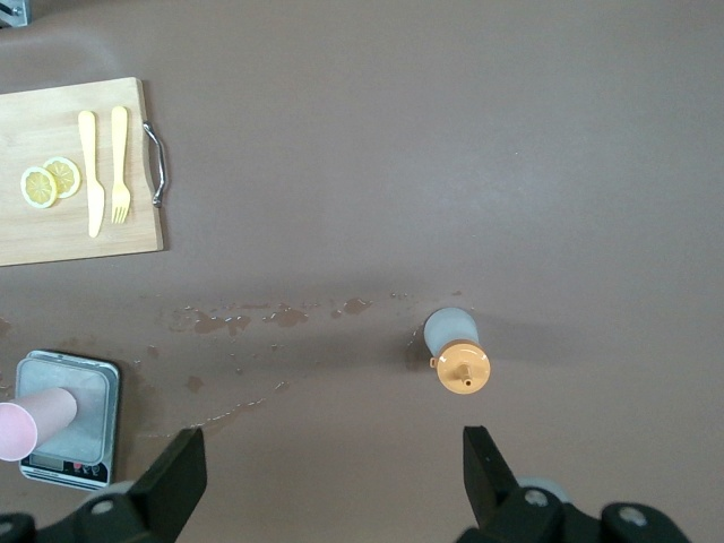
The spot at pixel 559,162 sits 56.2 centimeters from the camera.
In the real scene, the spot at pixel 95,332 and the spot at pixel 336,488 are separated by 43.1 centimeters, point to point.
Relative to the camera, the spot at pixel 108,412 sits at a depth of 62.9 centimeters.
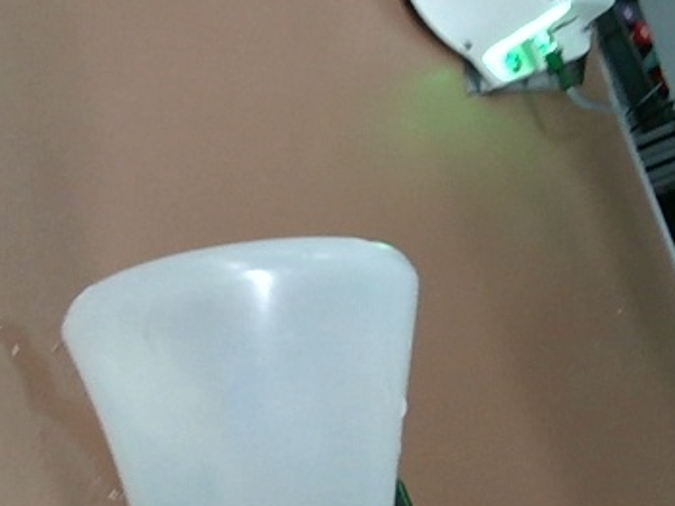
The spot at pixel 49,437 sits 35.5 centimeters from the camera.
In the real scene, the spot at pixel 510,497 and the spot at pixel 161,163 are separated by 31.8 centimeters, point to point.
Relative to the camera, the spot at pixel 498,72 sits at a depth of 59.5 centimeters.
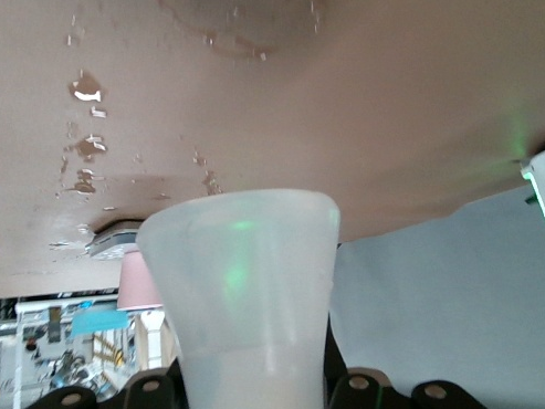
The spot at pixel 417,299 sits 174.2 centimeters from the camera.
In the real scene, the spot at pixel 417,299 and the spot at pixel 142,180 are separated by 152.6 centimeters, point to point.
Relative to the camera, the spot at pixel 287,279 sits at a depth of 11.8 centimeters.
